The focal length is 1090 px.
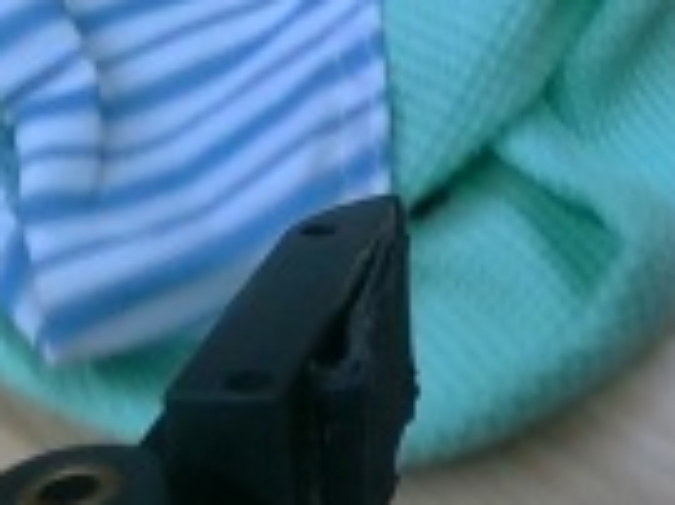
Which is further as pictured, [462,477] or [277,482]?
[462,477]

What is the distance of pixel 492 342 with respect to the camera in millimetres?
148

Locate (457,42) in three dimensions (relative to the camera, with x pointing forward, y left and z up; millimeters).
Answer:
(160, -18, 31)

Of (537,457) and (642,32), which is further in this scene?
(642,32)

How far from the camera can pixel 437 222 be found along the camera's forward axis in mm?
164

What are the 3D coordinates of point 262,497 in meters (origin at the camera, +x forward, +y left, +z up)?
(0.072, 0.004, -0.015)

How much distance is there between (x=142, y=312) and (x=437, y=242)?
0.042 m

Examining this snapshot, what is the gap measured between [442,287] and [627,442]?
1.37 inches

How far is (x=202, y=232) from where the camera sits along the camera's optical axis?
0.153m

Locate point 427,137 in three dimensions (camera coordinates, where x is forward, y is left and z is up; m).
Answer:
(0.159, -0.013, 0.017)

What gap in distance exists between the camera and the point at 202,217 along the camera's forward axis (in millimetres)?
154

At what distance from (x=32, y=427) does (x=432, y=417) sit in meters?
0.059

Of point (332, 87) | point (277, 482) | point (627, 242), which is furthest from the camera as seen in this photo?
point (332, 87)

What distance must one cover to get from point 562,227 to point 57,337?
68mm

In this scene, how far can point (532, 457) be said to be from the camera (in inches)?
5.81

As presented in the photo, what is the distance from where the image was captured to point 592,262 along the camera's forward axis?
5.76 inches

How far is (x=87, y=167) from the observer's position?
156 millimetres

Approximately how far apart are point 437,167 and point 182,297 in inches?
1.54

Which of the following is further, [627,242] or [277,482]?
[627,242]

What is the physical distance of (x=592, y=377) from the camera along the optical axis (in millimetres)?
144

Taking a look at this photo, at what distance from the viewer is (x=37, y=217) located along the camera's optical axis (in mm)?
152

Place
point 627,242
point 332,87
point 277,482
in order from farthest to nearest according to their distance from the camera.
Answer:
point 332,87 > point 627,242 > point 277,482
